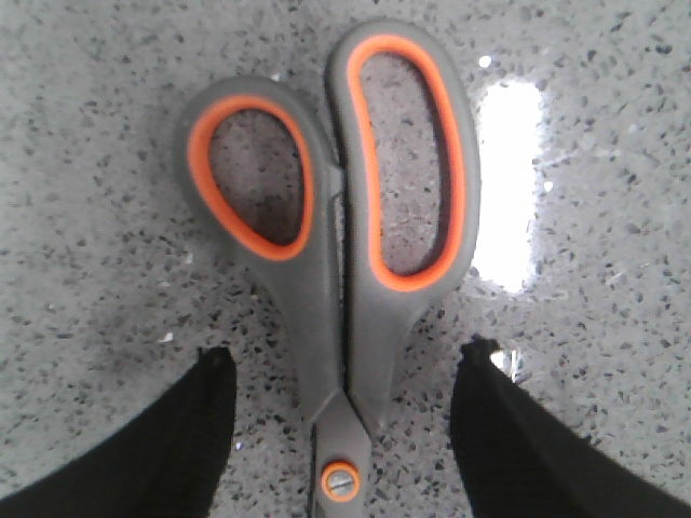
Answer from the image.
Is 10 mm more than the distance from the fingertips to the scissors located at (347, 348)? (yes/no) no
